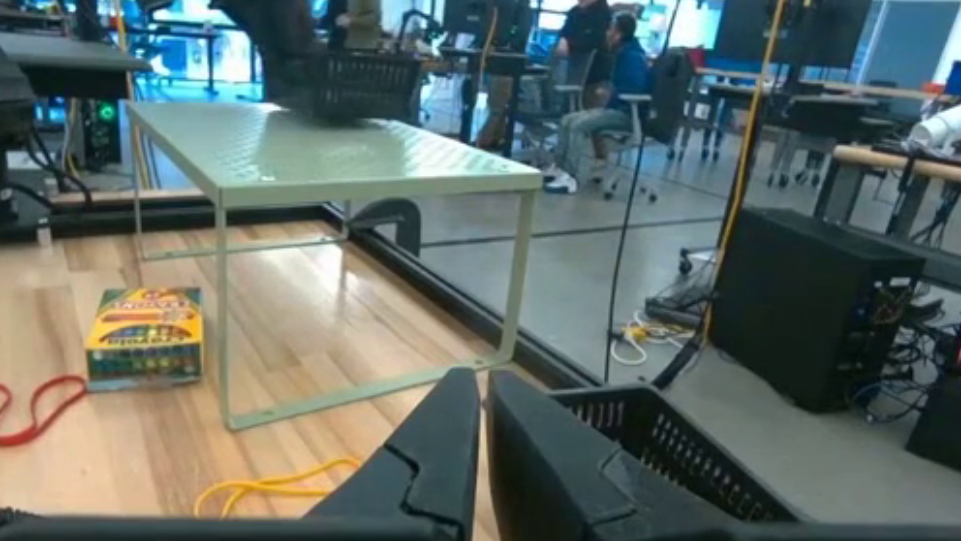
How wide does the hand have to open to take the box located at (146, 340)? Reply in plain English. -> My estimate is 7 cm.
